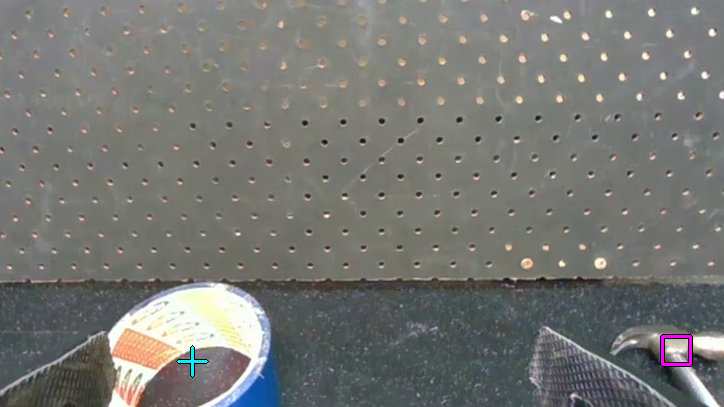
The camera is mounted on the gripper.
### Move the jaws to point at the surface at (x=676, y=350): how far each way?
7.8 inches right and 5.0 inches down.

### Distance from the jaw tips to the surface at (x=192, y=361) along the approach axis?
Approx. 4.8 inches.

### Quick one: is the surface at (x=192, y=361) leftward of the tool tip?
yes

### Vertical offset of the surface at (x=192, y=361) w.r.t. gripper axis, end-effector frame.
Approximately 5.8 inches down.

